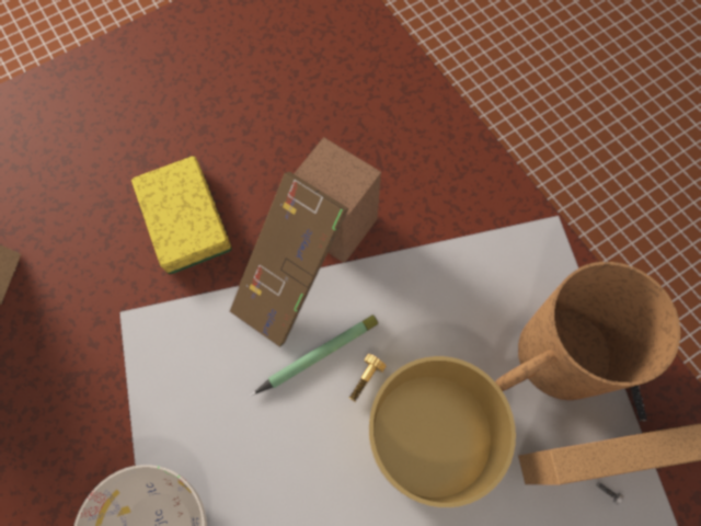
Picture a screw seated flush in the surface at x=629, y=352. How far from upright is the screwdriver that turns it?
87°
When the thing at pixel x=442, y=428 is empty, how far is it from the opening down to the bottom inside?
6.3 centimeters
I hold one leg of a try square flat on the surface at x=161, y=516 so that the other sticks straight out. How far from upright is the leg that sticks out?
0°
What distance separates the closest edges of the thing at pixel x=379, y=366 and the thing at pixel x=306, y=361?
1.9 centimeters
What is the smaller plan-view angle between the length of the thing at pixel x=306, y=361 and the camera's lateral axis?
32°
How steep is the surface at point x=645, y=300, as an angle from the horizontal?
88°
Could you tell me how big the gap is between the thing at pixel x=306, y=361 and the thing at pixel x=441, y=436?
5.2 centimeters
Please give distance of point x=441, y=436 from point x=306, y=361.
13.2 centimeters
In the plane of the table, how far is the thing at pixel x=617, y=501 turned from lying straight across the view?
37°
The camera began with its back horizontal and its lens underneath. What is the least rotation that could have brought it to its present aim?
20°
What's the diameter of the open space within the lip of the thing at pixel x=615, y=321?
8.7 centimeters
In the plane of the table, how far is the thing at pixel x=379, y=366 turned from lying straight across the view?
57°
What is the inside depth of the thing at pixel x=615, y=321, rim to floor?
11.1 centimeters
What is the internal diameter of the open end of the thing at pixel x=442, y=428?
10.3 centimeters
